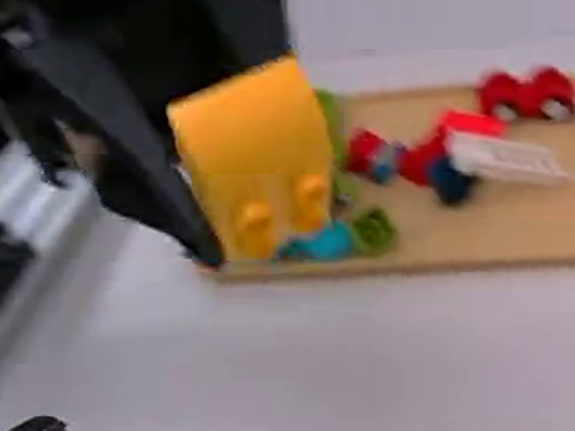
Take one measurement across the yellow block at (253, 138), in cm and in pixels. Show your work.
Actual size ≈ 4.1 cm
Endpoints: (230, 79), (290, 235)
Size in the image = √((290 - 230)² + (235 - 79)²) = 167 px
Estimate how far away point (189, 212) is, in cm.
16.8
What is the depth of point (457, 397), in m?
0.405
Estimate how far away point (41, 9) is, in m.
0.194
